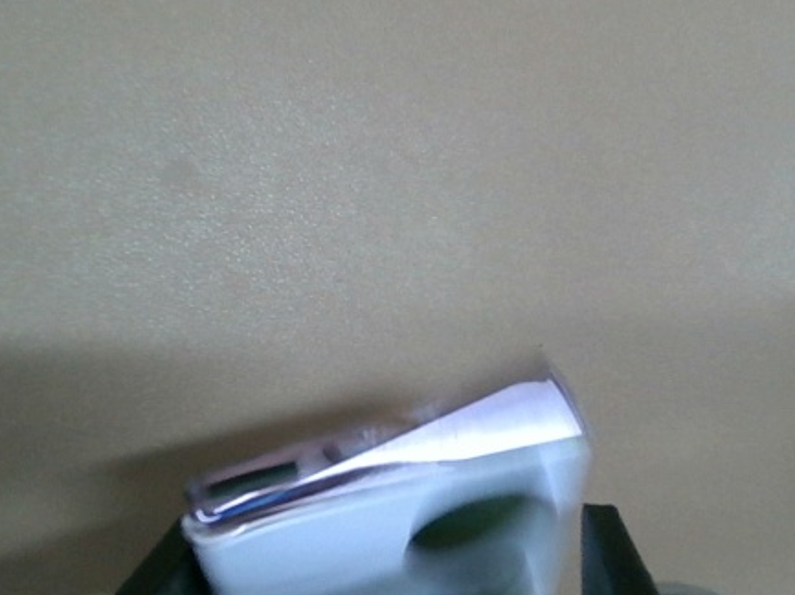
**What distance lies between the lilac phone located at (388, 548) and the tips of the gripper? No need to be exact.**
Roughly 1 inch

